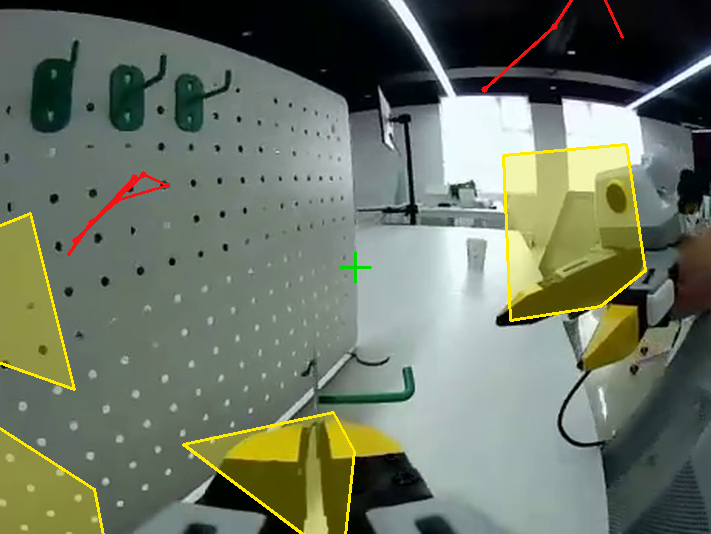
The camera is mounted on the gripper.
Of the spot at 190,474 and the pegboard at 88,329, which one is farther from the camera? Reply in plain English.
Farther: the spot at 190,474
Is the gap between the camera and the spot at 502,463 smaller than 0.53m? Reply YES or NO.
YES.
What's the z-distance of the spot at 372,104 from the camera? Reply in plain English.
Looks like 5.264m.
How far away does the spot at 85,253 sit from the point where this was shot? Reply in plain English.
0.134m.
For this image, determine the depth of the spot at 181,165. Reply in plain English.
Close to 0.191m.
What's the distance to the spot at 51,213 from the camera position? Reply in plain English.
Approximately 0.111m.
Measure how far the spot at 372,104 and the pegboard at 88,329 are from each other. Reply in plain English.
Straight line: 5.910m.
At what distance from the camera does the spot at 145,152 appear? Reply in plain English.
It's 0.163m away.
